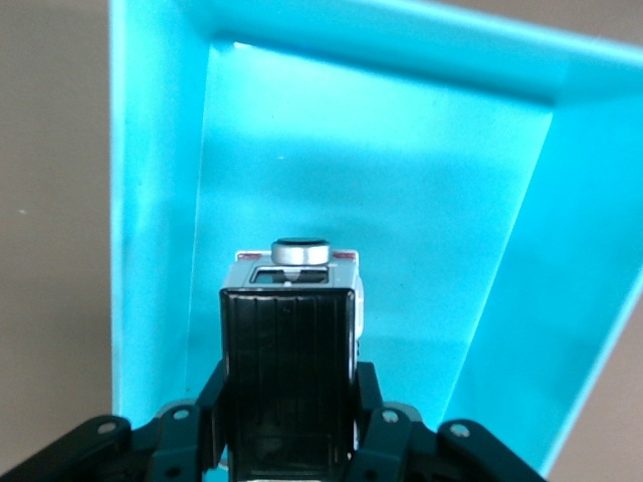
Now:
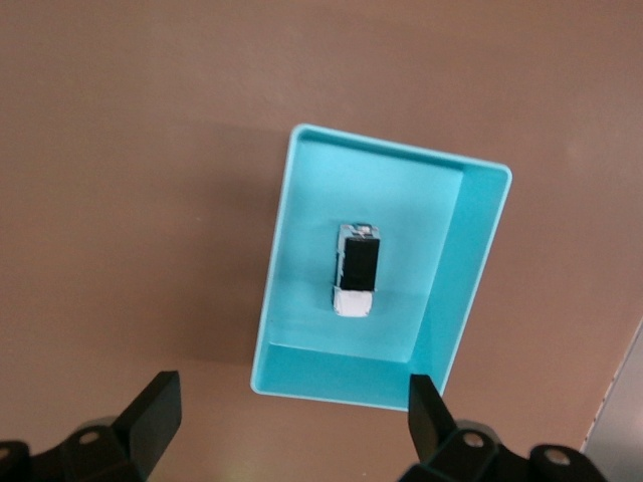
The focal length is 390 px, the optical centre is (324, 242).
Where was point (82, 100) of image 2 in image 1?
out of view
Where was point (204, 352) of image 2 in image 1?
hidden
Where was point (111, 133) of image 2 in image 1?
out of view
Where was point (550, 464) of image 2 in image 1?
on the gripper
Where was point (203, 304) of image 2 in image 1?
[57, 366]
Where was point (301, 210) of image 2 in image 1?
[224, 193]
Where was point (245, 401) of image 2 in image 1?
out of view
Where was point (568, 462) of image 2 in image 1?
on the gripper
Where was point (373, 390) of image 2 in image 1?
out of view
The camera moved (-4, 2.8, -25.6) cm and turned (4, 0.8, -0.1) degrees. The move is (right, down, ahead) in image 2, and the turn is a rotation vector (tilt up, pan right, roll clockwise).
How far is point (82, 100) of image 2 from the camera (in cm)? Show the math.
Match in image 1: out of view, so can't triangulate
Depth by eye ≈ 45.7 cm
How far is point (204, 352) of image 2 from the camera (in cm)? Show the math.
Match in image 1: hidden, so can't triangulate
Depth by eye ≈ 56.1 cm
